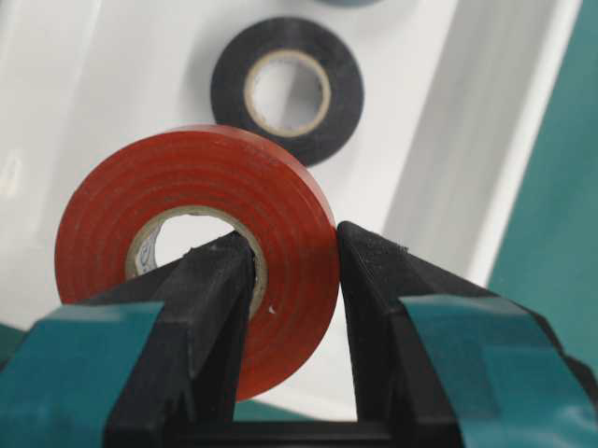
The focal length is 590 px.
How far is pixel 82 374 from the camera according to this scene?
7.3cm

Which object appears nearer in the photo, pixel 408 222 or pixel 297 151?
pixel 297 151

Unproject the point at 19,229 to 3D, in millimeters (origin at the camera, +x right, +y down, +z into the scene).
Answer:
(-126, 5, 276)

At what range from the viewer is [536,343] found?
77mm

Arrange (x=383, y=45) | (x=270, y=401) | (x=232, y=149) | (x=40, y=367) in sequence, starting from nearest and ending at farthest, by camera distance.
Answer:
(x=40, y=367)
(x=232, y=149)
(x=270, y=401)
(x=383, y=45)

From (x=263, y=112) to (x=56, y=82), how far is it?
0.10 metres

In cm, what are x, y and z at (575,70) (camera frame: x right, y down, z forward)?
(13.5, -7.1, 28.0)

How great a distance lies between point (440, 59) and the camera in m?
0.28

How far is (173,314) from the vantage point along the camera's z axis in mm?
89

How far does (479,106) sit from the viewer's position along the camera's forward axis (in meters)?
0.26

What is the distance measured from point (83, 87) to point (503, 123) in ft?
0.62

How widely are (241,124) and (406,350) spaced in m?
0.19

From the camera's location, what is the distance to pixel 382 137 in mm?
280

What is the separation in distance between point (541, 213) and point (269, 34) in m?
0.15

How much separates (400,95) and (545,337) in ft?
0.70

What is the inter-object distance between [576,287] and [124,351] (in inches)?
10.48

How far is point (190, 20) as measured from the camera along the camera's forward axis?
0.28 meters

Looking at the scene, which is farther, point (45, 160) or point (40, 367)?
point (45, 160)

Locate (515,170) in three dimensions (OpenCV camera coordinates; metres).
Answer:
(0.092, -0.020, 0.242)

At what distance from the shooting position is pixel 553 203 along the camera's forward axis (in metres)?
0.28

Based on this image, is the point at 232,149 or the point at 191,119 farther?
the point at 191,119

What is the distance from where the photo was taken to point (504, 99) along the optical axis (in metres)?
0.25

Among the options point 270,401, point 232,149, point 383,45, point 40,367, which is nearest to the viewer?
point 40,367
